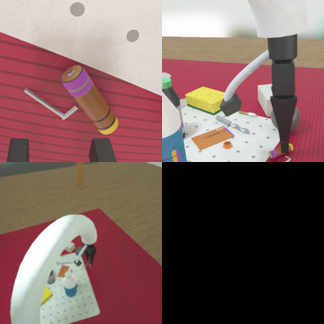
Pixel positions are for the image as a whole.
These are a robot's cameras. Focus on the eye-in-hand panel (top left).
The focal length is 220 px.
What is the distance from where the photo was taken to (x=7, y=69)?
122 mm

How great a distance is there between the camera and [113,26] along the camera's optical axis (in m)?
0.116

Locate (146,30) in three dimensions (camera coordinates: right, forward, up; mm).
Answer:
(38, 120, 28)

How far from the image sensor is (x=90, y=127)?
15.6 centimetres

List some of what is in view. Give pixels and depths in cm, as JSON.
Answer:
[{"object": "battery", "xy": [89, 98], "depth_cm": 12.3}, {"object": "hex key", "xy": [51, 106], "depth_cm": 13.8}]

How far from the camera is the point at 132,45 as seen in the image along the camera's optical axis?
0.124 metres

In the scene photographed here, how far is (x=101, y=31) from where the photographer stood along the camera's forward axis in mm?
117

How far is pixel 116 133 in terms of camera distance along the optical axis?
0.163 meters

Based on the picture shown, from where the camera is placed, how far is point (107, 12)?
112 mm

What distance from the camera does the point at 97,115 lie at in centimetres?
13.0
